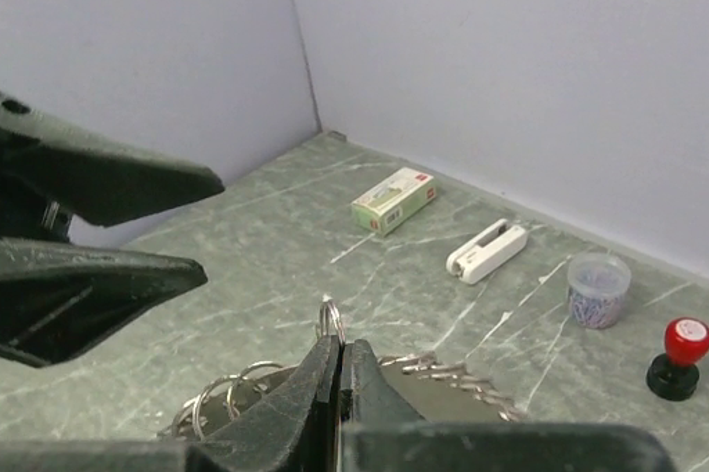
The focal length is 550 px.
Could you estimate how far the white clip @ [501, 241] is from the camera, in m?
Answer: About 0.641 m.
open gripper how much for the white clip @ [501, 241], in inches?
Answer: About 1.7 in.
